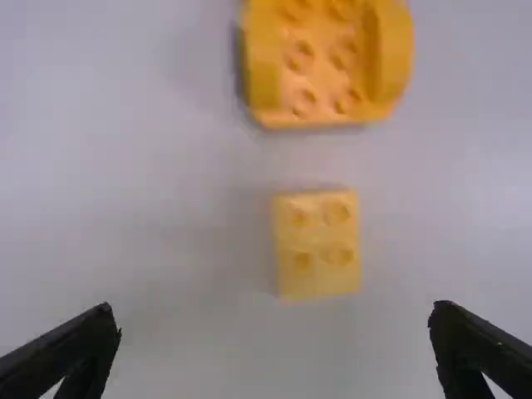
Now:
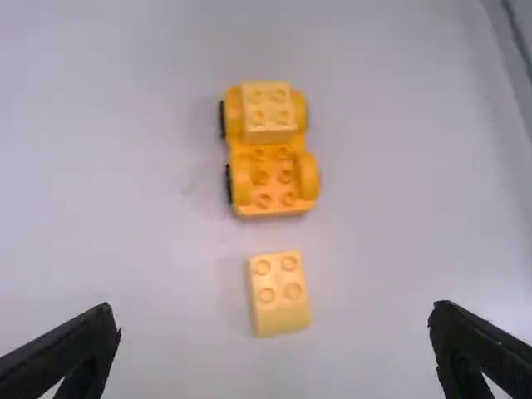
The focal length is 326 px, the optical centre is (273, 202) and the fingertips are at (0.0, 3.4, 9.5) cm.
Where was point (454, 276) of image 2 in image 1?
out of view
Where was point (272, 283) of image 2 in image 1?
[308, 239]
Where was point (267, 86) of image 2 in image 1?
out of view
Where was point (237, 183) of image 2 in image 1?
[256, 71]
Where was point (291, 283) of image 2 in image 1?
[337, 243]
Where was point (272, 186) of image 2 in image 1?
[319, 75]
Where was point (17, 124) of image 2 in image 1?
out of view
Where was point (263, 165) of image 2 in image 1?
[305, 30]
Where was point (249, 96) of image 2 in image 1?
out of view
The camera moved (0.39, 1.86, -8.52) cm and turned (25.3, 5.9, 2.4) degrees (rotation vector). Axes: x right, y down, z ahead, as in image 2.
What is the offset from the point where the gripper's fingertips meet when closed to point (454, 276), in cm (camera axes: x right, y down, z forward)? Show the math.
In image 1: out of view, so can't triangulate
Depth by eye ≈ 23.2 cm
Right of the camera = (x − centre x) × depth / focal length = (454 − 273) × 23.2 / 326 = 12.9 cm
Down from the camera = (y − centre y) × depth / focal length = (276 − 202) × 23.2 / 326 = 5.3 cm
Offset = (right, down, depth) − fingertips = (12.9, 5.3, 23.2) − (0.0, 3.4, 9.5) = (12.9, 1.9, 13.7) cm
Would closing now pinch that exact spot? no
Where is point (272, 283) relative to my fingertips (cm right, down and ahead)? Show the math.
In image 1: (308, 239)
Lens distortion: small
Without the rotation = (308, 239) rotated by (-25.3, -5.9, -2.4) degrees = (282, 402)
Parallax in y = 402 − 283 = 119 px
Pixels from centre = 402 − 202 = 200 px
Depth = (focal length × move down − pixels from centre × move ahead) / parallax = (326 × 1.86 − 200 × (-8.52)) / 119 = (606.36 − (-1704)) / 119 = 2310.36 / 119 = 19.4 cm
Right of the camera = (x − centre x) × depth / focal length = (272 − 273) × 19.4 / 326 = -0.1 cm
Down from the camera = (y − centre y) × depth / focal length = (283 − 202) × 19.4 / 326 = 4.8 cm
Offset = (right, down, depth) − fingertips = (-0.1, 4.8, 19.4) − (0.0, 3.4, 9.5) = (-0.1, 1.4, 9.9) cm
Would closing now pinch that exact spot? no
